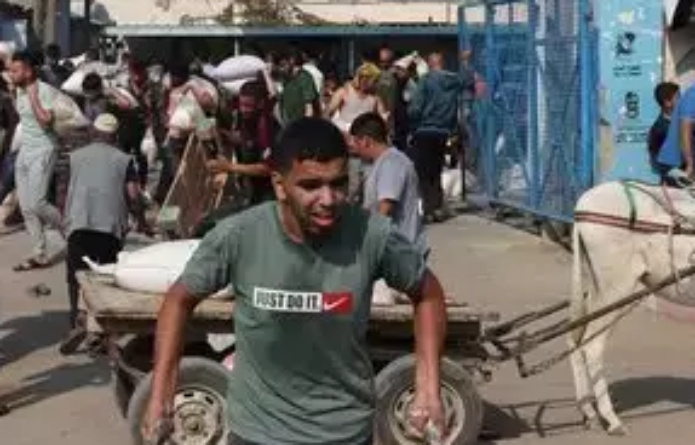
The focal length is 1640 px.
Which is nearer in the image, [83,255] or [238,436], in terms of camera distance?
[238,436]

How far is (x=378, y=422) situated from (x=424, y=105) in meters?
10.3

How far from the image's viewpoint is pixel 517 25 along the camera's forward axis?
56.1 feet

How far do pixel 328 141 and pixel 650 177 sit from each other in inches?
416

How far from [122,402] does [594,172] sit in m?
7.20

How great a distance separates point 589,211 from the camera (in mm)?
8810

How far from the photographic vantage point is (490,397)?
9616 millimetres

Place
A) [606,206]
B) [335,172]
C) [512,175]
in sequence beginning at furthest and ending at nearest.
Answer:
[512,175]
[606,206]
[335,172]

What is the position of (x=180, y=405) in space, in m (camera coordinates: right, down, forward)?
(-0.76, 0.83, 7.39)

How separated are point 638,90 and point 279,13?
4677 centimetres

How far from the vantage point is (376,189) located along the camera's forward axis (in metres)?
8.13

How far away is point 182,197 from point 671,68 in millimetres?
4431

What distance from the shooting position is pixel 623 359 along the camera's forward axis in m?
11.0

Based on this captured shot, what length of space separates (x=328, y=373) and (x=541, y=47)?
1208 cm

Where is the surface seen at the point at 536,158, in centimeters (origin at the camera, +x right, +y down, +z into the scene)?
(187, -63, 1629)

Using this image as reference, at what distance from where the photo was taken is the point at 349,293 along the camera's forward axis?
423 cm

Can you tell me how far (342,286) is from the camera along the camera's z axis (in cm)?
422

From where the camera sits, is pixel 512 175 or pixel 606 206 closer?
pixel 606 206

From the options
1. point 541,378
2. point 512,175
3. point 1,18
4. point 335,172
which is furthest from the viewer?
point 1,18

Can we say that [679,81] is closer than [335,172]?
No

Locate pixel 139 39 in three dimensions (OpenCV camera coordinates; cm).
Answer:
(-719, -631, 5621)

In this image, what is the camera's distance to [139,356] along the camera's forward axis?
7883mm

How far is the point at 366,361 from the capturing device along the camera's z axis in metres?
4.38
